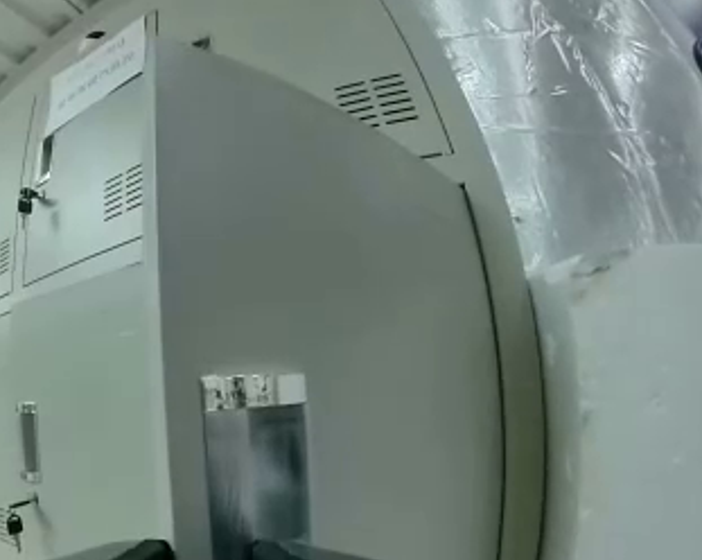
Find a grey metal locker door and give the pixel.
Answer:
(319, 251)

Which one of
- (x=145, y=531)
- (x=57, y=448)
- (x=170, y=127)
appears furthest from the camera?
(x=57, y=448)

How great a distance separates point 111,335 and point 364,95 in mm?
357

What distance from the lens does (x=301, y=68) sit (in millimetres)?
362

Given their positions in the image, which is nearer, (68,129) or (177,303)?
(177,303)

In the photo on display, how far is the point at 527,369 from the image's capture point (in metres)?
0.263

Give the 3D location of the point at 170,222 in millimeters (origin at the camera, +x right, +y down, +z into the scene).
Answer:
(-59, -22, 107)

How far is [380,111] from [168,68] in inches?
9.48

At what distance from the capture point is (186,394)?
9.0 cm

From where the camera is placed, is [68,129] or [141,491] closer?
[141,491]

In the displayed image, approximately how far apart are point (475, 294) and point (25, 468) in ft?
1.728

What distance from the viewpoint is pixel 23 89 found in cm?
109.2

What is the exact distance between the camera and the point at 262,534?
8.9 centimetres

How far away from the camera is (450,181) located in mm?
283

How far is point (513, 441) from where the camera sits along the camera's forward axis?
0.249m

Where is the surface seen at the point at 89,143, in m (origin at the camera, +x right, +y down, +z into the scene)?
(-0.343, -0.221, 0.392)

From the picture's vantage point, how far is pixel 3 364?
310mm

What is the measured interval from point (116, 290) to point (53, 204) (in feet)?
0.710
